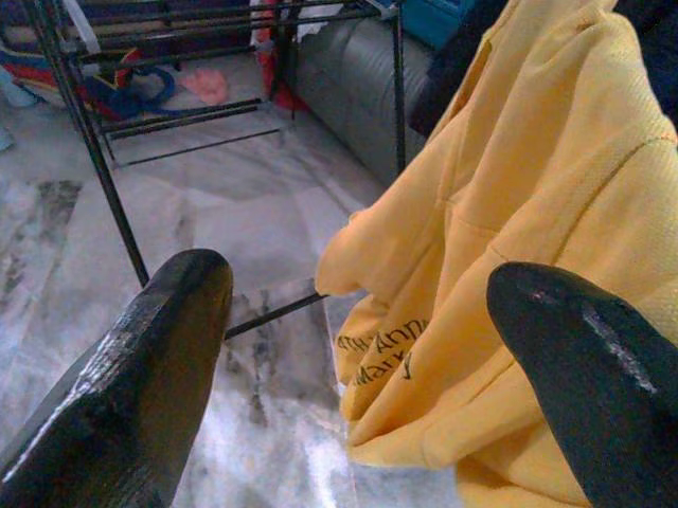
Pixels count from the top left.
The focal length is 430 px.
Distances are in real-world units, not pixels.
- Q: distance between point (280,286) and point (9,230)?
- The real-world distance between point (280,286) and point (9,230) is approximately 61.0 cm.
- How much greater is the camera distance to point (305,191) than to point (396,86)?
- In this image, point (305,191) is behind point (396,86) by roughly 30.8 cm.
- Tell me the distance between the camera and point (632,376).
- The estimated depth of point (632,376) from the camera is 6.1 cm.
- I need to know which of point (9,230) and point (618,24) is farther from the camera.
- Between point (9,230) and point (618,24), the more distant from the lens is point (9,230).
- From where this photo was taken, how far away is point (266,485)?
- The camera's distance to point (266,485) comes out to 66.6 cm.
